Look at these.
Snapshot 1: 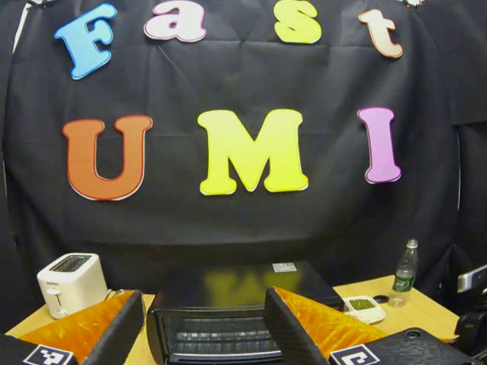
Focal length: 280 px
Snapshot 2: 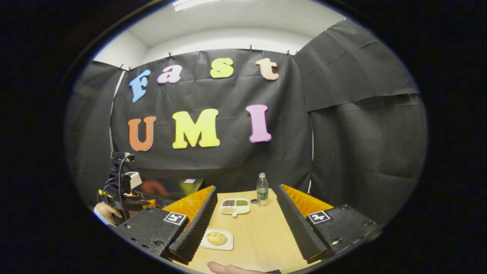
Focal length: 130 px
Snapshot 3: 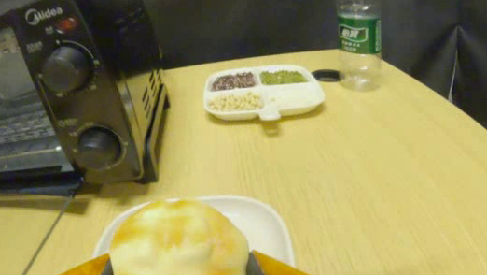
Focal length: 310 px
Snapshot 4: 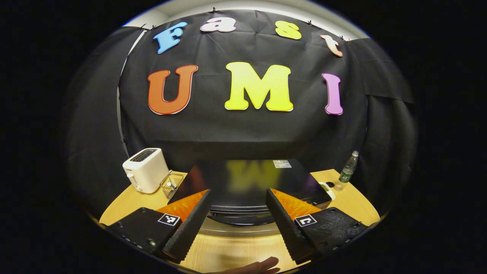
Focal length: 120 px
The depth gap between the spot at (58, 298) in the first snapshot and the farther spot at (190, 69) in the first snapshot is 0.32 m.
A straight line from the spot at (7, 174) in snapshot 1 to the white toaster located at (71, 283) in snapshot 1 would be 0.56 m long.
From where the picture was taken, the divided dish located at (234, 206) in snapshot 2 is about 0.55 m away.
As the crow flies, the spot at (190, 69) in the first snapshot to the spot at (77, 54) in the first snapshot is 0.43 m.
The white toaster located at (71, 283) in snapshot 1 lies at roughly 0.48 m from the camera.
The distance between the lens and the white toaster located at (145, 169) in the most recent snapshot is 0.33 m.
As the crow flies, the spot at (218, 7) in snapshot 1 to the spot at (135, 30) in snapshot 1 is 0.31 m.
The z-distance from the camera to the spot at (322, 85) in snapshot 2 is 0.64 m.
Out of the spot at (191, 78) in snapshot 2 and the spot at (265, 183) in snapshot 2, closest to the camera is the spot at (265, 183) in snapshot 2.
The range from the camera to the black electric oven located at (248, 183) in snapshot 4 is 0.24 m.
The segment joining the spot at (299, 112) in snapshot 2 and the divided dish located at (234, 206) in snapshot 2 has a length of 0.85 m.
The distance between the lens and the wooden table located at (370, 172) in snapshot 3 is 0.26 m.
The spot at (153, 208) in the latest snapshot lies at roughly 0.28 m from the camera.
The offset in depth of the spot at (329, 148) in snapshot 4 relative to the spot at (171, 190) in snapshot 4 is 0.24 m.
